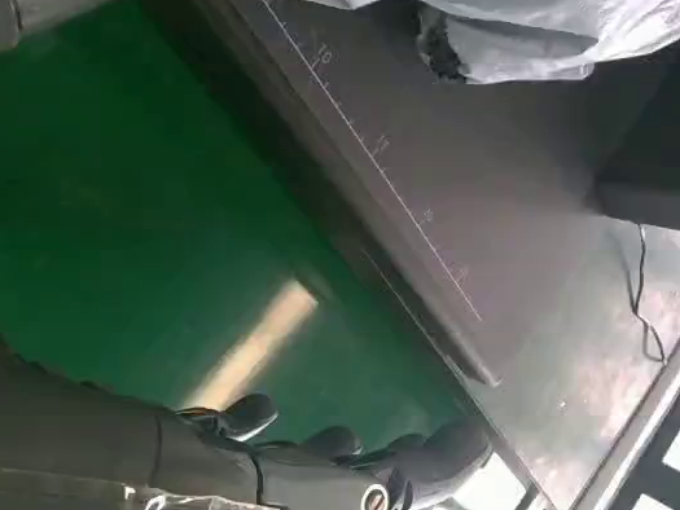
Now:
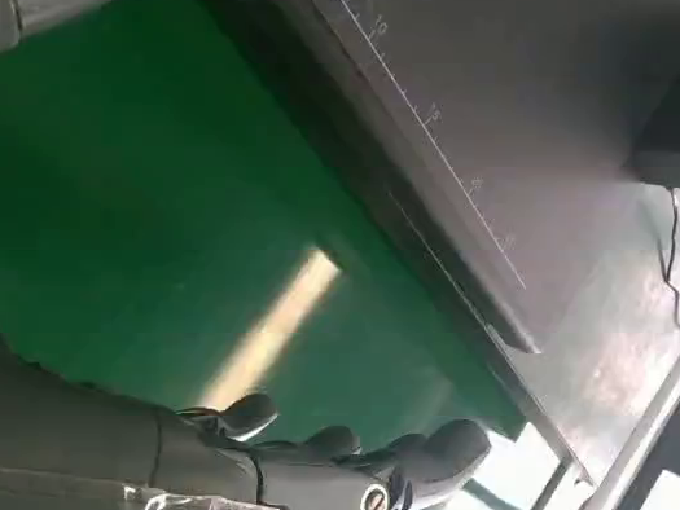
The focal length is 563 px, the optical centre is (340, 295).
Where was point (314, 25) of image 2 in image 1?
[253, 54]
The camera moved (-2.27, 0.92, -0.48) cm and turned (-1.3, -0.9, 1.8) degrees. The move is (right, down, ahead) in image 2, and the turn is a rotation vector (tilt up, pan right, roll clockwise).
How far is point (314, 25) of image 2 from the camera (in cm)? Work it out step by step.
Match in image 1: (253, 54)
Lens distortion: small
Without the rotation = (253, 54) rotated by (1.3, 0.9, -1.8) degrees = (253, 42)
Shift in x = 253 − 314 = -61 px
Pixels from centre = 253 − 340 = -87 px
Depth = (focal length × move right − pixels from centre × move ahead) / shift = (563 × (-2.27) − (-87) × (-0.48)) / (-61) = (-1278.01 − 41.76) / (-61) = -1319.77 / (-61) = 21.6 cm
